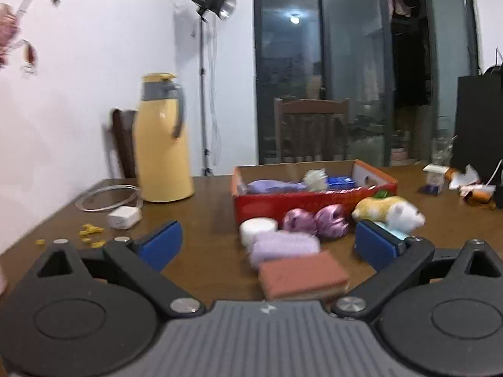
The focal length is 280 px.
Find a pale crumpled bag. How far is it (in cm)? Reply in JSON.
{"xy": [314, 179], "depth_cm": 68.1}
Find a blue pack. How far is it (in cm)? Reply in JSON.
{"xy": [341, 181], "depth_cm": 71.7}
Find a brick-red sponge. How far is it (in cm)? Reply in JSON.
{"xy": [303, 274], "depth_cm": 33.0}
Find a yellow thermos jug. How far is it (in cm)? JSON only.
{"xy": [162, 139], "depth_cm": 63.1}
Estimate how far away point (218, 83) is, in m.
2.090
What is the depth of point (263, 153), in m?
2.368
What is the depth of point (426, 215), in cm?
53.5
